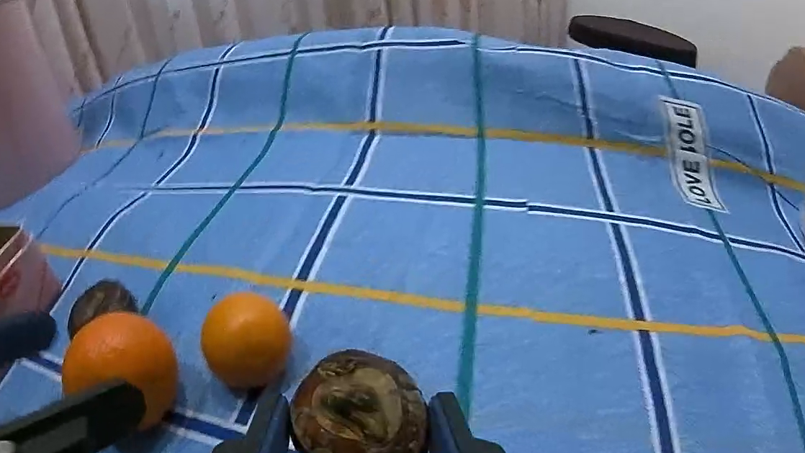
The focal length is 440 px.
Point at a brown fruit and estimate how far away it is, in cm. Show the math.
Location: (359, 425)
Opposite edges: (291, 424), (428, 413)
Span in pixels = sqrt((428 - 291)^2 + (424 - 413)^2) = 137 px
True span ≈ 3.6 cm
Depth = focal length * true span / span in pixels = 440 * 3.6 / 137 = 11.6 cm
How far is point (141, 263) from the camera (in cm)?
23.2
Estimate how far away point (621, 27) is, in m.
1.422
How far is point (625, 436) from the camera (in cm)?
12.4
